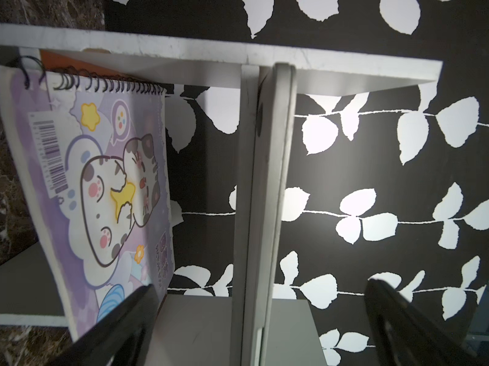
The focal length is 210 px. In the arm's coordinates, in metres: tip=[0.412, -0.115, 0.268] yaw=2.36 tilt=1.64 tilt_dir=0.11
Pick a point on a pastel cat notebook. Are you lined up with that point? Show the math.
Pastel cat notebook: pixel (84, 126)
Going straight down, the gripper lands: left of the picture
Error right in the picture ≈ -0.023 m (measured parallel to the ground, though from here the point appears right of the landing spot)
Error up in the picture ≈ -0.097 m
Picture right, in the arm's axes = (cos(yaw), sin(yaw)) = (cos(2.36), sin(2.36)) = (-0.710, 0.704)
Picture up, in the arm's axes = (-sin(yaw), cos(yaw)) = (-0.704, -0.710)
Move = error right · picture right + error up · picture up = -0.023 · (-0.710, 0.704) + (-0.097) · (-0.704, -0.710) = (0.085, 0.053) m
Target = tip + move = (0.412, -0.115) + (0.085, 0.053) = (0.497, -0.062) m
Distance to move = √(0.085² + 0.053²) = 0.100 m
Lined up (within 0.02 m)? 0.100 ≥ 0.02, so no
